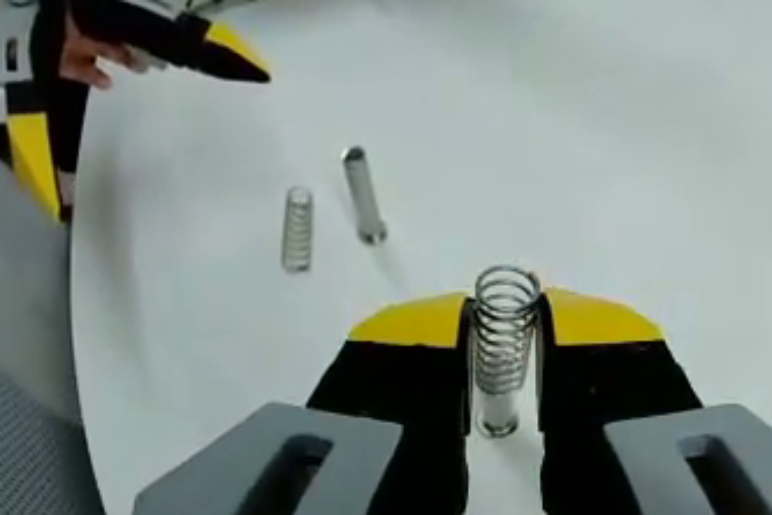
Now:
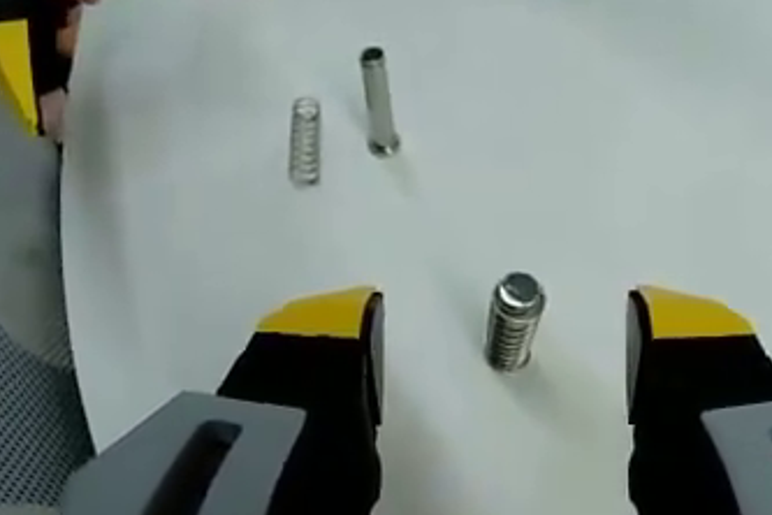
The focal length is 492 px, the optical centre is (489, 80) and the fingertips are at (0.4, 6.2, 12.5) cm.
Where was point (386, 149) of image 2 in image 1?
[373, 238]
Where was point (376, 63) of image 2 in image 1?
[358, 164]
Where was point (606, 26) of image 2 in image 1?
[597, 107]
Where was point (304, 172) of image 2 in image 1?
[296, 259]
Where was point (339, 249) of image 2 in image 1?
[328, 329]
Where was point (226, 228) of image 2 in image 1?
[225, 308]
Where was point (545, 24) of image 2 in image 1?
[536, 107]
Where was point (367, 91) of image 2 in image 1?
[352, 188]
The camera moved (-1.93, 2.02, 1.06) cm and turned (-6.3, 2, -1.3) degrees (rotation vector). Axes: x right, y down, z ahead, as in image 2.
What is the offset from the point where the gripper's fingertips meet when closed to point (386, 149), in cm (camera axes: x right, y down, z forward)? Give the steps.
Match in image 1: (373, 238)
Lens distortion: too large to triangulate
Estimated depth ≈ 24.6 cm
Right of the camera ≈ -5.3 cm
Down from the camera ≈ 3.5 cm
From the fingertips = (right, down, depth) - fingertips = (-5.3, 3.5, 24.6) - (0.4, 6.2, 12.5) = (-5.7, -2.7, 12.1) cm
Between the fingers? no
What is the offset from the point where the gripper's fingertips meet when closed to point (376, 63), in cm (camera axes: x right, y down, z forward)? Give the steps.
Match in image 1: (358, 164)
Lens distortion: small
Without the rotation = (358, 164) rotated by (6.3, -2, 1.3) degrees = (340, 107)
Parallax in y = 107 - 63 = 44 px
Pixels from centre = 107 - 80 = 27 px
Depth = (focal length × move down - pixels from centre × move ahead) / parallax = (492 × 2.02 - 27 × 1.06) / 44 = (993.84 - 28.62) / 44 = 965.22 / 44 = 21.9 cm
Right of the camera = (x - centre x) × depth / focal length = (376 - 489) × 21.9 / 492 = -5.0 cm
Down from the camera = (y - centre y) × depth / focal length = (63 - 80) × 21.9 / 492 = -0.8 cm
From the fingertips = (right, down, depth) - fingertips = (-5.0, -0.8, 21.9) - (0.4, 6.2, 12.5) = (-5.4, -7.0, 9.4) cm
Between the fingers? no
